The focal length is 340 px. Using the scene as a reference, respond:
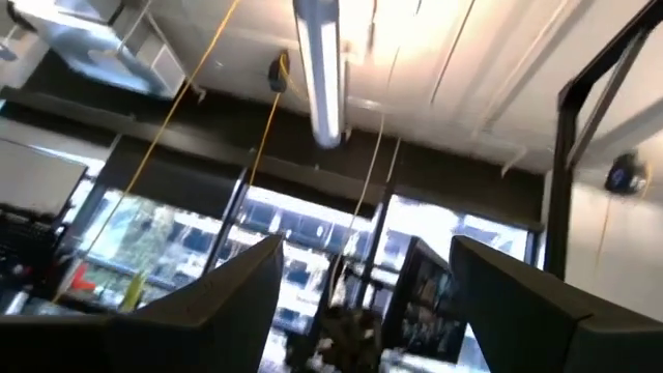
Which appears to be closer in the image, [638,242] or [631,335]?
[631,335]

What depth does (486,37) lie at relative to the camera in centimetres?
225.7

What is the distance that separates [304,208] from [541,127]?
2302mm

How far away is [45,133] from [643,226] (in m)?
5.99

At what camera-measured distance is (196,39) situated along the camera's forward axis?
3130 millimetres

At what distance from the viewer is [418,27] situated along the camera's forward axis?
234.1 centimetres

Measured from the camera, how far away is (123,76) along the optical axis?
340.8 centimetres

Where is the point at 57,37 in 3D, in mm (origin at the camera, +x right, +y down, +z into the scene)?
(-2653, -1457, 3175)

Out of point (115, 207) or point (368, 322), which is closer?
point (368, 322)

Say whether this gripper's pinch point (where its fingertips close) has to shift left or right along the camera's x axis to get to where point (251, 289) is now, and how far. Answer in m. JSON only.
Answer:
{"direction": "left", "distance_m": 0.029}

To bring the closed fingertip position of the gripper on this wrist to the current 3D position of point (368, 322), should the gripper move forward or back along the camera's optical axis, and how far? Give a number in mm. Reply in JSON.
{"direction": "forward", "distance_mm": 467}

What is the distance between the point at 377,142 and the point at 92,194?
119.29 inches

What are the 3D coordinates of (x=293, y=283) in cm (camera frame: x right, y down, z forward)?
(-40.4, 92.2, 331.1)

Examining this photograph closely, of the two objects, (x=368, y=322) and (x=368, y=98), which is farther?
(x=368, y=98)

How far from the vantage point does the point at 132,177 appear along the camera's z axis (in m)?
3.51

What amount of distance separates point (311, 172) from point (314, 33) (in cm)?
199.6

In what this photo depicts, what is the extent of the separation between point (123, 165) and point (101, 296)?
1.92 m

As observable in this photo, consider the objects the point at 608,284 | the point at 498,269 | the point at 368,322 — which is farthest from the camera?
the point at 608,284

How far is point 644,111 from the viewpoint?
7.719ft

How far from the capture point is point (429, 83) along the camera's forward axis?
2787 millimetres

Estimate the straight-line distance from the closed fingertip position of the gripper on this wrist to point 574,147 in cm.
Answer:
88.6

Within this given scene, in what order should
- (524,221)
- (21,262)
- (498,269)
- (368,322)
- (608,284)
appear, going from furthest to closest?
(524,221) → (608,284) → (21,262) → (368,322) → (498,269)

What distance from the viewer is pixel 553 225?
0.75 meters

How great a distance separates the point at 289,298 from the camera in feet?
10.73

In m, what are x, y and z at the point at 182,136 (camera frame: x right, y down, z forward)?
(-1.617, -0.573, 3.558)

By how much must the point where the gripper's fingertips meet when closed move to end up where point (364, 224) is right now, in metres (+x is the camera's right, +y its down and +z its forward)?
(0.292, 0.332, 3.331)

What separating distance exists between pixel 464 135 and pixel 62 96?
4340mm
